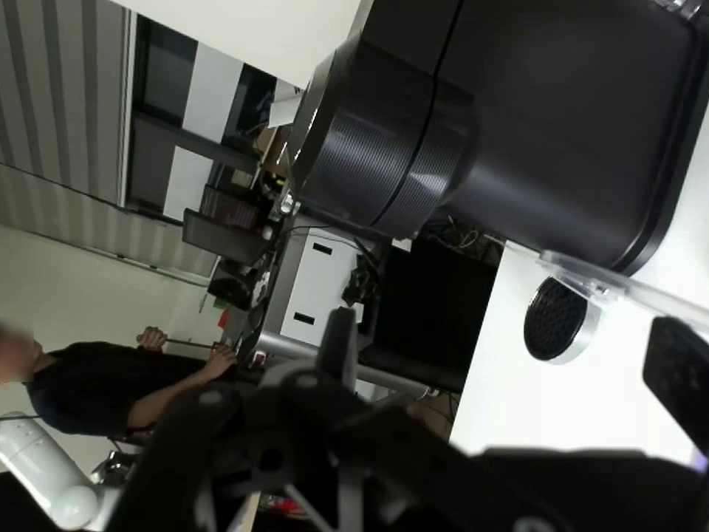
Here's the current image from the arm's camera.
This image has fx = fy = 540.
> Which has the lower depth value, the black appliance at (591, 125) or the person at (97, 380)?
black appliance
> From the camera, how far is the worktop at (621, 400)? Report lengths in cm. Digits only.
43.0
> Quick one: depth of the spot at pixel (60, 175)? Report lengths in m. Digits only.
3.583
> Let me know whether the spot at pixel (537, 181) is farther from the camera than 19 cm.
Yes.
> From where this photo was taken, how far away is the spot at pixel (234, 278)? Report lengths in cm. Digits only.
286.7
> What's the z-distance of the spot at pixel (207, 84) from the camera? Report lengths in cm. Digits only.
273.4
